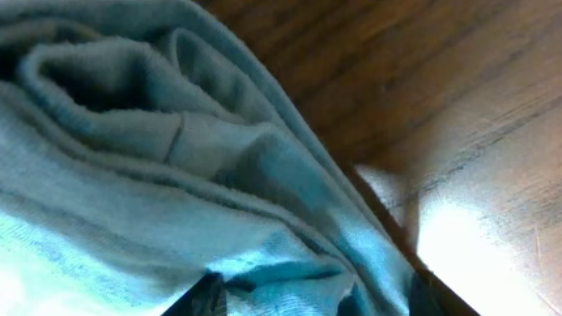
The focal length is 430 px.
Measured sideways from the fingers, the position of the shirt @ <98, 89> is 3.5 centimetres to the left.
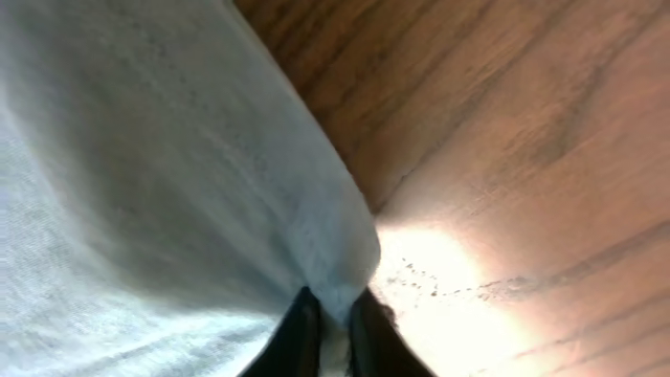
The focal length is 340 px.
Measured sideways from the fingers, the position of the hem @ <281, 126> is 1.2 centimetres to the left.
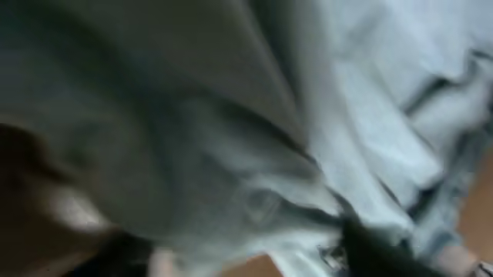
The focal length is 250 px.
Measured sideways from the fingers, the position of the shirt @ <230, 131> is 0.7 centimetres to the left.
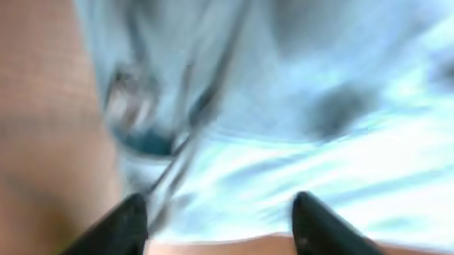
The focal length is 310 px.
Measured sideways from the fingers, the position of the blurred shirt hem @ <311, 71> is 4.8 centimetres to the right.
